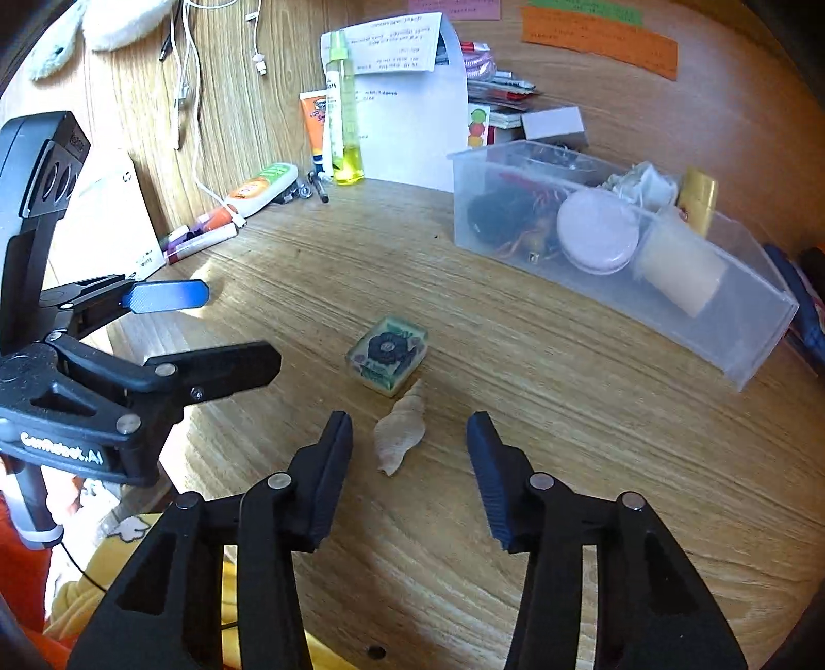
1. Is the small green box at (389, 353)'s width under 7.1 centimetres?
Yes.
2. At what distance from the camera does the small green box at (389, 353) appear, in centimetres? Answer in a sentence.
The range from the camera to the small green box at (389, 353) is 14.4 centimetres.
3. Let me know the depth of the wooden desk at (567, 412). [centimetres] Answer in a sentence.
Measured from the camera, the wooden desk at (567, 412) is 13.1 centimetres away.
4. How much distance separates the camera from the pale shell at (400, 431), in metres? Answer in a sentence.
The estimated depth of the pale shell at (400, 431) from the camera is 0.119 metres.
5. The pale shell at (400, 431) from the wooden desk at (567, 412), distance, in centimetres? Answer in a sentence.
A string stretched from the pale shell at (400, 431) to the wooden desk at (567, 412) would measure 7.7 centimetres.
